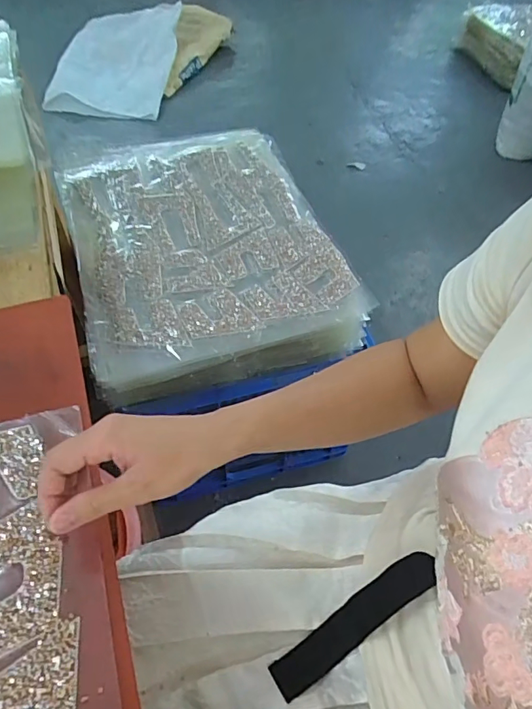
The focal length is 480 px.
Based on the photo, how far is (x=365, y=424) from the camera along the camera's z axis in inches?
17.15

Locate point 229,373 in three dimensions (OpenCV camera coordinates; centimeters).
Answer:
(-5.9, 3.1, 77.1)

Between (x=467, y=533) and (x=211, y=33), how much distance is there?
217.6 centimetres

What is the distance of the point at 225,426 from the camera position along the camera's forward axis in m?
0.359

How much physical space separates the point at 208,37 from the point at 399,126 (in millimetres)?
865

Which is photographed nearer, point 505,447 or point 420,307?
point 505,447

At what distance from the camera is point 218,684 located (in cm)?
42.5

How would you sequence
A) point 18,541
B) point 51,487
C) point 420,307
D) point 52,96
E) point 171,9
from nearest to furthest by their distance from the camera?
point 51,487 < point 18,541 < point 420,307 < point 52,96 < point 171,9

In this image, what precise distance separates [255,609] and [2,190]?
21.15 inches

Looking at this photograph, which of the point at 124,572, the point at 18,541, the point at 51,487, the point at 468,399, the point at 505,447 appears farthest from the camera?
the point at 124,572

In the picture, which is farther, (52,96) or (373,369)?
(52,96)

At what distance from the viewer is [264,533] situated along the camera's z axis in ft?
1.573

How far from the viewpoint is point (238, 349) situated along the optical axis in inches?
27.62

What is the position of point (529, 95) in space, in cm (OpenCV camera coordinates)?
(97.0, -95.5, 176.0)

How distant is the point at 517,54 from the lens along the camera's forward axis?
2.170m

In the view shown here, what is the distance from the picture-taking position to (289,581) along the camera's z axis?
1.451ft

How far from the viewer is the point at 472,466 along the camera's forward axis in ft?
0.885

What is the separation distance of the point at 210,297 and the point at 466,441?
20.58 inches

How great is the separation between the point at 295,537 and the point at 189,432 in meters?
0.192

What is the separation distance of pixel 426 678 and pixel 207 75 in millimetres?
2099

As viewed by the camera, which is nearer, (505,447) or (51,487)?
(505,447)

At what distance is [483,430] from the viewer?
0.269 metres

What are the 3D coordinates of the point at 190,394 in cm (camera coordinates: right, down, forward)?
(-12.2, 6.4, 77.4)
